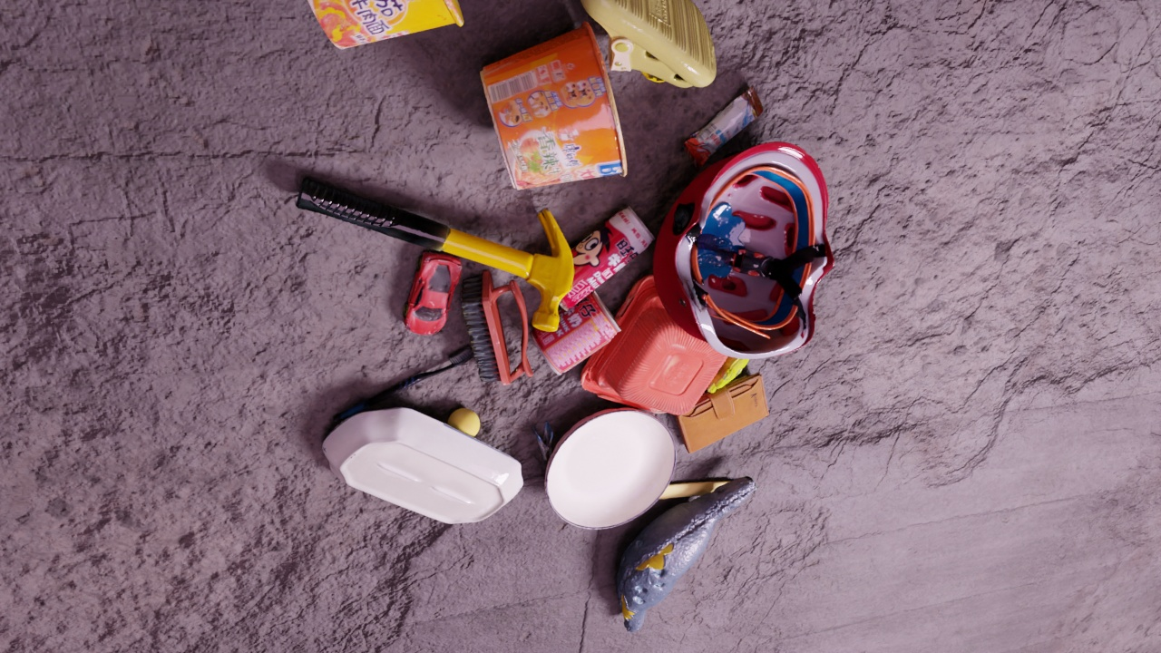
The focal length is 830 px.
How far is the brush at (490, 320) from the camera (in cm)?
97.5
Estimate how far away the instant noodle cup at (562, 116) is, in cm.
80.8
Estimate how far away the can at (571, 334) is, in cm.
100.3
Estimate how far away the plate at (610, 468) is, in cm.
114.7
